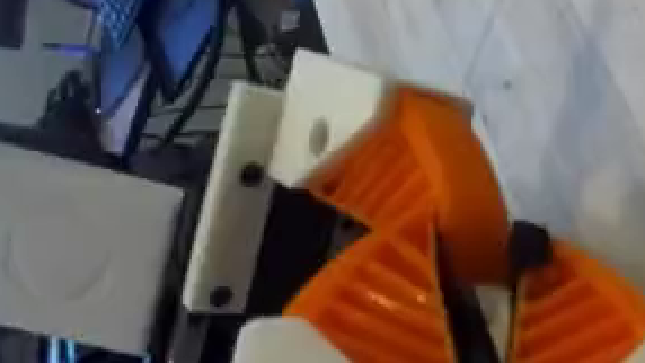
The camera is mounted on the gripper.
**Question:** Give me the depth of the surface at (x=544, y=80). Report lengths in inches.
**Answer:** It's roughly 16.4 inches from the lens.

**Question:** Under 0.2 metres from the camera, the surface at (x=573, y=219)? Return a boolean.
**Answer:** False

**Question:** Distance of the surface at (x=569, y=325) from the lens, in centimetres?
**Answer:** About 16.0 centimetres from the camera.

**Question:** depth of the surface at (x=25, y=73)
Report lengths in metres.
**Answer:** Depth: 2.985 metres.

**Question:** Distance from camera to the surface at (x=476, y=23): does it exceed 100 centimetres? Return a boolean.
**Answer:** False

